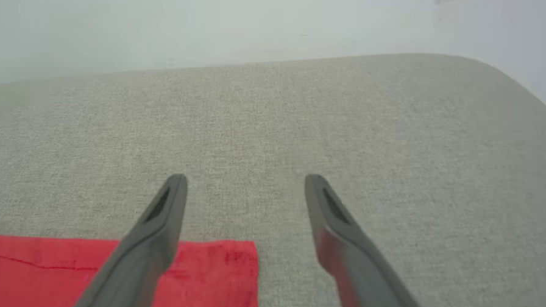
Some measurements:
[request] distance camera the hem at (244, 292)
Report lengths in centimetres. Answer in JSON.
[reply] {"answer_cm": 15.8}
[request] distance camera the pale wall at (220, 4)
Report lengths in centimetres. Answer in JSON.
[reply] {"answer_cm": 47.7}
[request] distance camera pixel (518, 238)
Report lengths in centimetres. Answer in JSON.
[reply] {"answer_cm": 19.3}
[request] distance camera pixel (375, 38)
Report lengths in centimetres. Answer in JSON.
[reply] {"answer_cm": 53.8}
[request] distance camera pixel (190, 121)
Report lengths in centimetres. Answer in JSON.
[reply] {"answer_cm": 27.0}
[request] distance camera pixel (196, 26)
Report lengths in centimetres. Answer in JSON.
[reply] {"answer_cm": 49.2}
